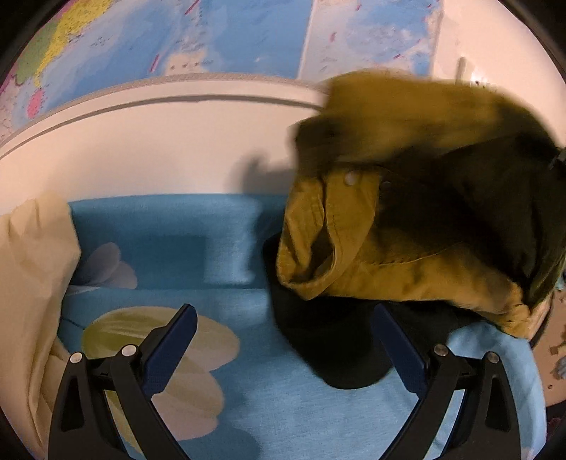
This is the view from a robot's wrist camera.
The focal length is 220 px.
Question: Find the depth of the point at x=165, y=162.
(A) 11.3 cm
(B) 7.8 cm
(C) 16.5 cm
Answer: (C)

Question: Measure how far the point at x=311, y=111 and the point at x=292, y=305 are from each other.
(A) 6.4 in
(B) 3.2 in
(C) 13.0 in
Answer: (A)

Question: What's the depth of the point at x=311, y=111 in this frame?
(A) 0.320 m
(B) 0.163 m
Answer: (B)

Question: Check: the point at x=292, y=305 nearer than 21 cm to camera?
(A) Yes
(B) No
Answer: (A)

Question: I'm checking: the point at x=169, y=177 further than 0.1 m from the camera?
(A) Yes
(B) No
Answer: (A)

